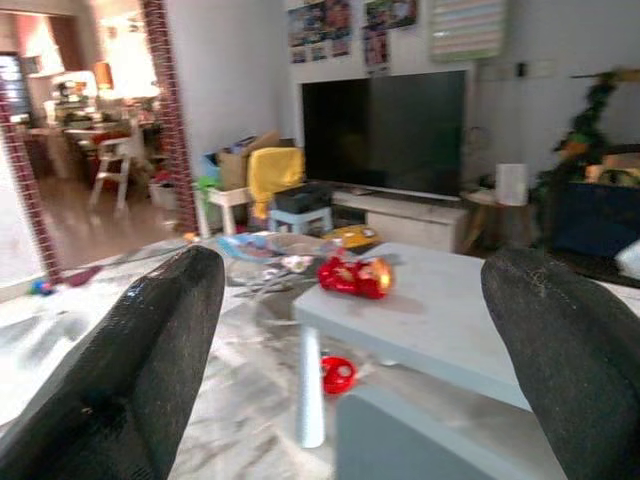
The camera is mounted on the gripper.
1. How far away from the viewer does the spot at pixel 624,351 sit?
6.1 centimetres
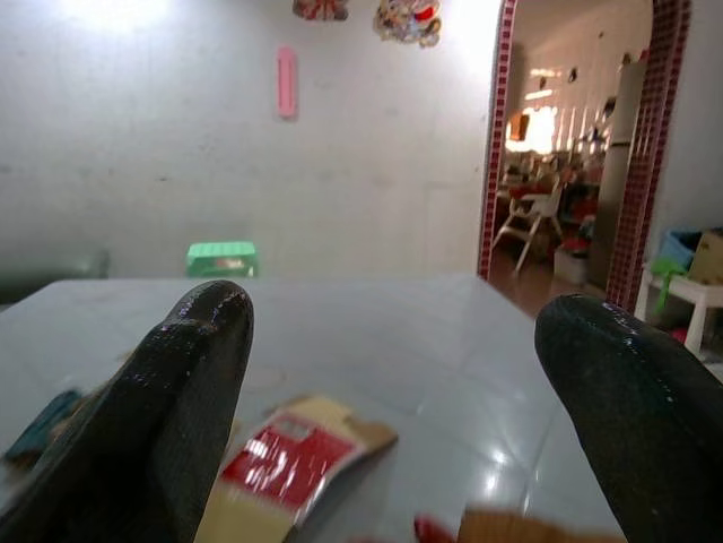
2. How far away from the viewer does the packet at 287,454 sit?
32.9 centimetres
